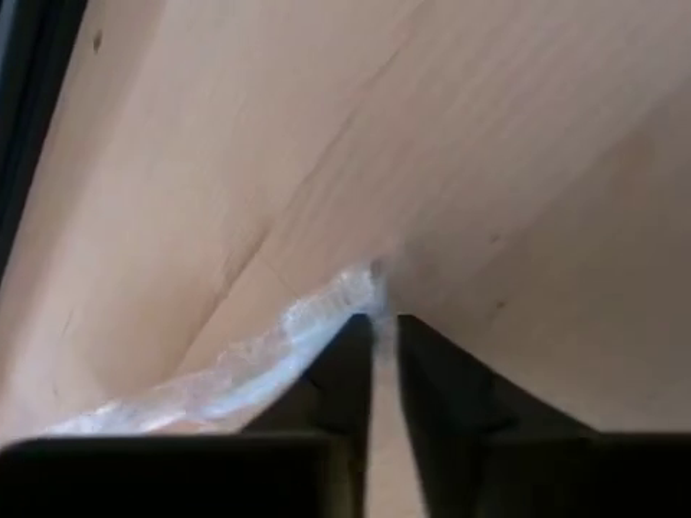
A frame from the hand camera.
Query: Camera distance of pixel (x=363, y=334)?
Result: Estimated at 3.6 inches.
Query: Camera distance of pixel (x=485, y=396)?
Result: Estimated at 2.7 inches.
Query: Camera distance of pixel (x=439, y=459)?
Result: Estimated at 3.1 inches.
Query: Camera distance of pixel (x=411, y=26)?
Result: Estimated at 3.9 inches.
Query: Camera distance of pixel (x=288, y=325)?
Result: Estimated at 5.2 inches.
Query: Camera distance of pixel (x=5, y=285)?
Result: Estimated at 8.4 inches.
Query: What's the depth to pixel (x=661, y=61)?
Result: 3.1 inches or so.
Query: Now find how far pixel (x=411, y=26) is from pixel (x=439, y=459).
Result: Roughly 3.4 inches.
